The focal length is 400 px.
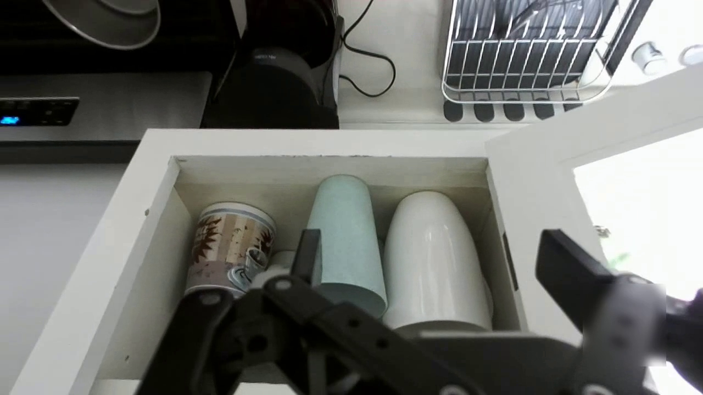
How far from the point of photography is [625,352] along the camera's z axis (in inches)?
3.23

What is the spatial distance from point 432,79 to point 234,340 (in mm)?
866

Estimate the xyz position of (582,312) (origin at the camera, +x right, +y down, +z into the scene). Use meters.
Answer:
(0.073, 0.036, 0.130)

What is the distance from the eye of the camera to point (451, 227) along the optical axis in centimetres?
38.2

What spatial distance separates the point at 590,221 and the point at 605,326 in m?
0.217

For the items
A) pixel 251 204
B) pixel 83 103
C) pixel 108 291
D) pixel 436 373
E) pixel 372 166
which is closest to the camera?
pixel 436 373

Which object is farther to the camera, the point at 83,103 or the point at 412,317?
the point at 83,103

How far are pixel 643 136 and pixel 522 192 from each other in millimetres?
89

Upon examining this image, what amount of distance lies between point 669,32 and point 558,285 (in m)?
0.957

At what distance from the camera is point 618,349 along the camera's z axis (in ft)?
0.271

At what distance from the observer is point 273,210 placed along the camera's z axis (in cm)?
45.4

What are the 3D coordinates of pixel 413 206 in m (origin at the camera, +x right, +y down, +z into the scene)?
(0.059, 0.006, 0.408)

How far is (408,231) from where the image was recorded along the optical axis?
15.21 inches

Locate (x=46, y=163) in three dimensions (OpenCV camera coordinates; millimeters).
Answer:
(-573, -68, 750)

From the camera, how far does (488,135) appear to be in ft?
1.298

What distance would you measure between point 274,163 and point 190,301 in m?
0.298

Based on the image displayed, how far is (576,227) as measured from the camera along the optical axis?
0.280 meters

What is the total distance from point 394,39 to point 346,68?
4.73 inches

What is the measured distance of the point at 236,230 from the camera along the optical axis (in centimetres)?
42.3

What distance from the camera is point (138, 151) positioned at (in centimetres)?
39.4

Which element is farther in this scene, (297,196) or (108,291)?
(297,196)

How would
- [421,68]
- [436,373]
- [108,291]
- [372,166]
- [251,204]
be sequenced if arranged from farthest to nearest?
[421,68], [251,204], [372,166], [108,291], [436,373]

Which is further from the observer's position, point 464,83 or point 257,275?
point 464,83
